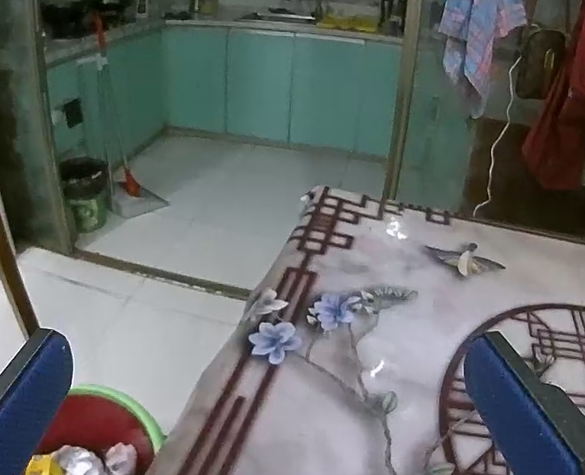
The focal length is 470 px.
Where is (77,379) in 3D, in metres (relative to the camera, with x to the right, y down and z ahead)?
(-0.654, 0.455, 1.298)

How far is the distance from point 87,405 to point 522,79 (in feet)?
3.805

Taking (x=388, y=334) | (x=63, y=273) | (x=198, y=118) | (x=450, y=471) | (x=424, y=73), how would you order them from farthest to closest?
(x=198, y=118), (x=63, y=273), (x=424, y=73), (x=388, y=334), (x=450, y=471)

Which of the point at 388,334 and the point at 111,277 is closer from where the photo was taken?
the point at 388,334

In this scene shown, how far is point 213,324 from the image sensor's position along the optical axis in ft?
5.132

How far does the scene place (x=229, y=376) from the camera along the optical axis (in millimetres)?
483

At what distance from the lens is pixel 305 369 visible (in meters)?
0.497

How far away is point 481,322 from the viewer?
569 mm

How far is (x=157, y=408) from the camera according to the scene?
4.124 feet

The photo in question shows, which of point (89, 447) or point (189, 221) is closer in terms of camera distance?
point (89, 447)

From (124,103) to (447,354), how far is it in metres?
2.316

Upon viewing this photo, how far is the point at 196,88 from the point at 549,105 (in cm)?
223.4

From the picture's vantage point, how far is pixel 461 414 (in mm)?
449

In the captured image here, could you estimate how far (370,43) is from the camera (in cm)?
238.6

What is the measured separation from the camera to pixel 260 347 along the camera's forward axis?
1.703ft

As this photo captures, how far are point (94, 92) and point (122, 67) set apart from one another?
12.50 inches

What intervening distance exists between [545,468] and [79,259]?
1.942 meters

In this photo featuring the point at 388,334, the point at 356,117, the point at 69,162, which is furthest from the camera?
the point at 356,117

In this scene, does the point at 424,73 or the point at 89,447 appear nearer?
the point at 89,447

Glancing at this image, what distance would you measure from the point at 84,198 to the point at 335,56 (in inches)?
60.84

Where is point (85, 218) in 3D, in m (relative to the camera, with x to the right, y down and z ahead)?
(-0.904, -0.070, 1.916)

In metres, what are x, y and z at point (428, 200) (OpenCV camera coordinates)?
(0.399, -0.104, 1.336)

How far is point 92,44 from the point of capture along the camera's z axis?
1.878m
